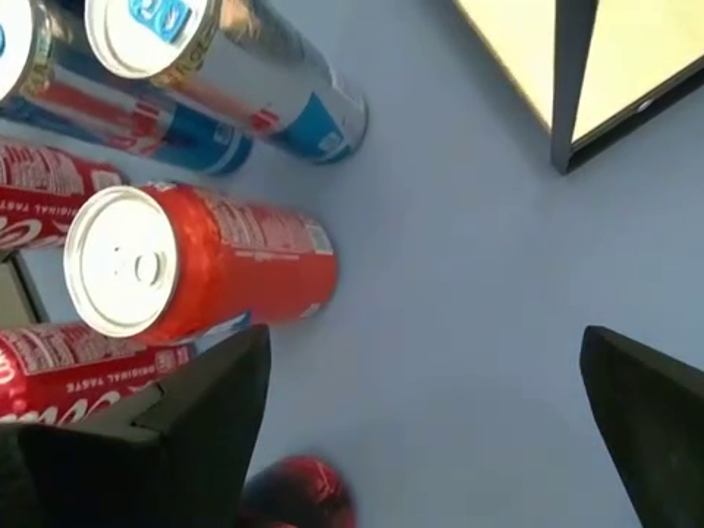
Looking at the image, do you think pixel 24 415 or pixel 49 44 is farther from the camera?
pixel 24 415

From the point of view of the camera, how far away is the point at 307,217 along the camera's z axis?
10.35 inches

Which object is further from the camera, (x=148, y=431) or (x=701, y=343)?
(x=701, y=343)

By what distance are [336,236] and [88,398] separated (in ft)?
0.481

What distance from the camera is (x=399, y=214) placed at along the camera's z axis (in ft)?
0.841

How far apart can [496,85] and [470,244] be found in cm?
8.2

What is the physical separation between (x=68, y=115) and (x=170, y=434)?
184 mm

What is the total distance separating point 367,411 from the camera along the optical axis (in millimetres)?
261

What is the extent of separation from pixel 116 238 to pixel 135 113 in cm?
7.7

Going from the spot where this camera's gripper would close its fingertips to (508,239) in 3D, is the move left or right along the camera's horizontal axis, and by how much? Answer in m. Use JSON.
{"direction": "right", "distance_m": 0.059}

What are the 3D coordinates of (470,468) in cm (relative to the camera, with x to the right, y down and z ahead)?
(6.1, 10.5, 23.8)

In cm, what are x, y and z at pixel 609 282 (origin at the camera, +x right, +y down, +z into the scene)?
(12.1, 0.9, 21.3)

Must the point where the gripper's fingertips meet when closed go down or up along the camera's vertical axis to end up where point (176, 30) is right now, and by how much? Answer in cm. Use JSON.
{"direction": "up", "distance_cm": 9.2}

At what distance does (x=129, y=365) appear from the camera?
26.0 cm

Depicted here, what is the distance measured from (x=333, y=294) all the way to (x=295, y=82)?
11.8 centimetres

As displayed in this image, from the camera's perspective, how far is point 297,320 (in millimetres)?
282

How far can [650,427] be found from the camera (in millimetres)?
76

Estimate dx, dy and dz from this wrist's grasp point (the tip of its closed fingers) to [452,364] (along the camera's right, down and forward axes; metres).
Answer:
(0.033, 0.033, 0.135)

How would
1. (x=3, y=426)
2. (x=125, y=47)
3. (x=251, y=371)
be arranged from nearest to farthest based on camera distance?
(x=3, y=426) → (x=251, y=371) → (x=125, y=47)

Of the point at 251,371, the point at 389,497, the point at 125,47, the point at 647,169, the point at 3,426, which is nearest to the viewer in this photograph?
the point at 3,426

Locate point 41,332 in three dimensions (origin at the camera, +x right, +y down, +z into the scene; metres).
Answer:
(-0.148, 0.033, 0.236)

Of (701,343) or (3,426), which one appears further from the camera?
(701,343)

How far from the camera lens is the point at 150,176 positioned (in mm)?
328

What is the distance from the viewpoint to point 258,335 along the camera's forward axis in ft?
0.322

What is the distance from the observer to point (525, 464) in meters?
0.227

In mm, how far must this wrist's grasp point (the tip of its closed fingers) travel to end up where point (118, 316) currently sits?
122

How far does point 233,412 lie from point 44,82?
0.167 m
